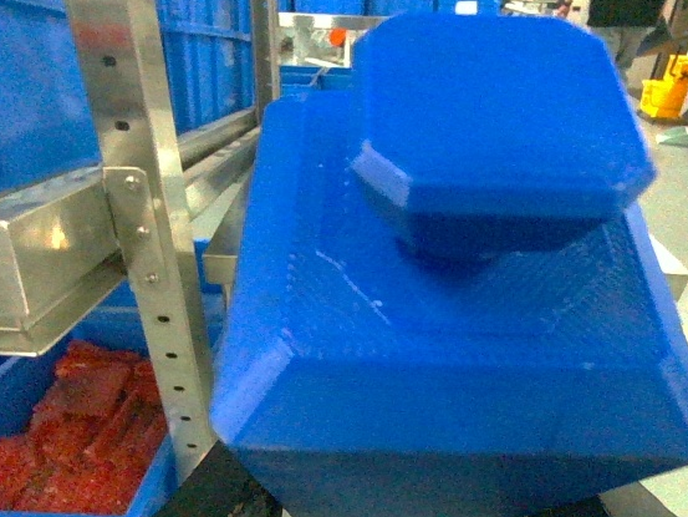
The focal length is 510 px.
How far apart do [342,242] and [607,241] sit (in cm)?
3.4

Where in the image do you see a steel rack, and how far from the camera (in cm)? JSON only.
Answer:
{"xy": [138, 217], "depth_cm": 45.8}

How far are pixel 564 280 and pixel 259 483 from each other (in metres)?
0.049

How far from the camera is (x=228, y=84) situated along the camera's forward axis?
0.984 meters

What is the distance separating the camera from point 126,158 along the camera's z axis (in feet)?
1.425

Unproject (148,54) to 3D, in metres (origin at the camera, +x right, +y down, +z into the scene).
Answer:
(-0.156, -0.163, 0.412)

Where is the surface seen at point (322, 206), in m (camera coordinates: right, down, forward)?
(-0.003, -0.007, 0.064)

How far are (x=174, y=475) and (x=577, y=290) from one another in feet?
2.375

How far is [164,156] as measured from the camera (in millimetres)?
449

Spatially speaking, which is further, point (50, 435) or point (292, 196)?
point (50, 435)

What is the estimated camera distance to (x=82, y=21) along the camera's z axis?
382mm

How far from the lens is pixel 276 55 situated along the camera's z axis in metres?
1.028

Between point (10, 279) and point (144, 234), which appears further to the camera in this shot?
point (144, 234)

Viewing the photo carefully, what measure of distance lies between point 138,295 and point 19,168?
154 mm

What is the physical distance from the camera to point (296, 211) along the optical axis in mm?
64

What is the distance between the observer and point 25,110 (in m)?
0.473

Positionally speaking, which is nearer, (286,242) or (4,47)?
(286,242)

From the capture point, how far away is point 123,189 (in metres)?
0.444
